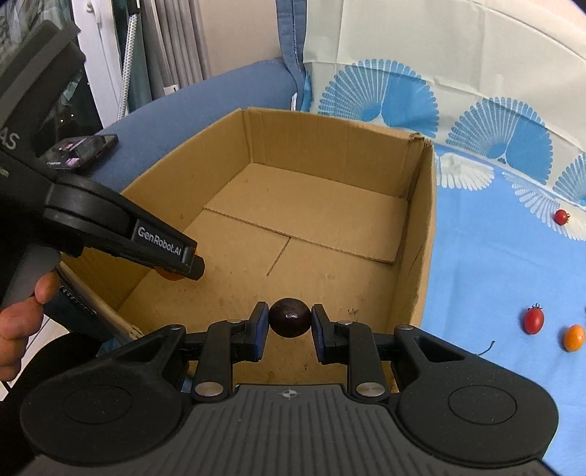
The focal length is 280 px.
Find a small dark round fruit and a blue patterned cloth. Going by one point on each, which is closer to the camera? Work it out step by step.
Small dark round fruit: pixel (289, 317), depth ~ 13.7 cm
Blue patterned cloth: pixel (475, 263), depth ~ 31.7 cm
Depths: 13.7 < 31.7
Closer: small dark round fruit
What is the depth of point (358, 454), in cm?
3.7
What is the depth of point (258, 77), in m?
0.490
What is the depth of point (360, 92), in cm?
51.9
